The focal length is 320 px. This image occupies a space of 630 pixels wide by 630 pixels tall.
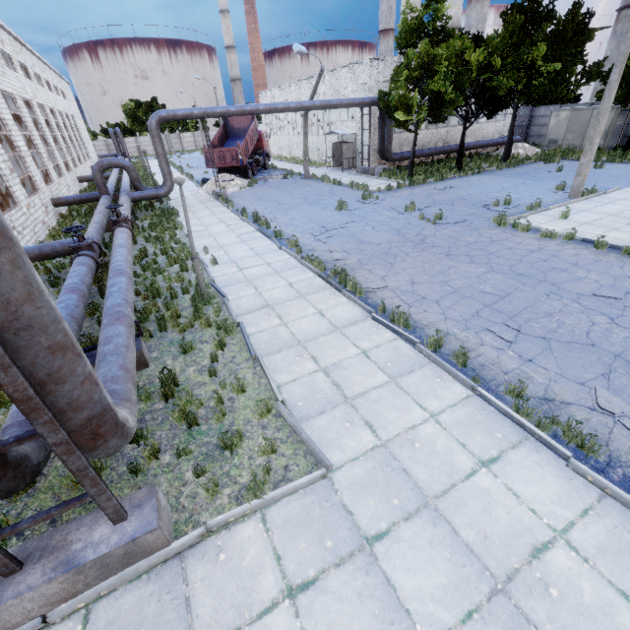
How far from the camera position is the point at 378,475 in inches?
175

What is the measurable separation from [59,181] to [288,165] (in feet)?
69.8

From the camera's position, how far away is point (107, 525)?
3.57 meters

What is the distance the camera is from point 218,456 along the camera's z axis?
4.89 metres

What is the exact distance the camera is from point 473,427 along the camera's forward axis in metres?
5.00

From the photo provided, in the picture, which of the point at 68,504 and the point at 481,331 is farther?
the point at 481,331

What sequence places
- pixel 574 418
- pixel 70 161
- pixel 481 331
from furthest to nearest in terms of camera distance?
pixel 70 161 → pixel 481 331 → pixel 574 418

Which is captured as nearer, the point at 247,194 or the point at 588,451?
the point at 588,451

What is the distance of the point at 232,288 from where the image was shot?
985cm

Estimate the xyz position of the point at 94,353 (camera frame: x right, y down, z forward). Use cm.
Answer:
(-459, 81, 655)

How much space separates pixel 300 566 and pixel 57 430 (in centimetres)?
293

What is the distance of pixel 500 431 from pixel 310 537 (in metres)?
3.25

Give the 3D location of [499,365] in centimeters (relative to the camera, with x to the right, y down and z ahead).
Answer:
(359, 99, 613)

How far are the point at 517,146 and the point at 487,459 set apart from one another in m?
34.6

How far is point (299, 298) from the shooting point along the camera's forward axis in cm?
900

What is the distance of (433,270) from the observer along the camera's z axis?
9.96 m

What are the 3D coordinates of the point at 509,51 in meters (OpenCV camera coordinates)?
(13.12, -17.76, 21.25)

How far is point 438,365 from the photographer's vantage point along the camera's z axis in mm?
6227

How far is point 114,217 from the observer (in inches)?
504

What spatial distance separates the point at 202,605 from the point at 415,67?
82.4 ft

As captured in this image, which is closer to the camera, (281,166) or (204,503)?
(204,503)

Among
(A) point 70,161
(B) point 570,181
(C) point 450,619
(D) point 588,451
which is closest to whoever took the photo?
(C) point 450,619

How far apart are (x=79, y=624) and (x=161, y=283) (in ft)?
29.0
